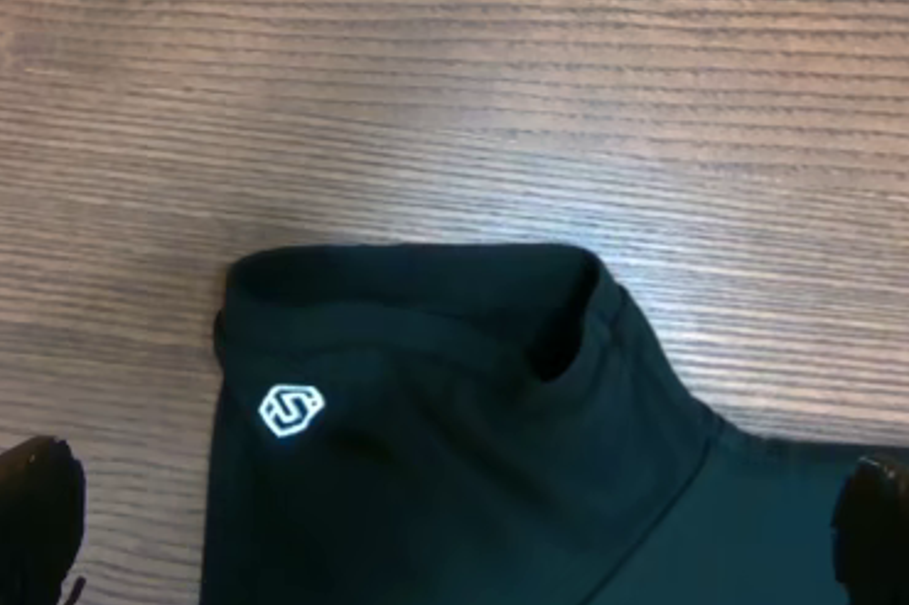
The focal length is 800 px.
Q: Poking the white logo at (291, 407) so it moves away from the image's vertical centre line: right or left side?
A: Right
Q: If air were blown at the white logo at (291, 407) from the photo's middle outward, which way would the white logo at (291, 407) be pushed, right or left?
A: Left
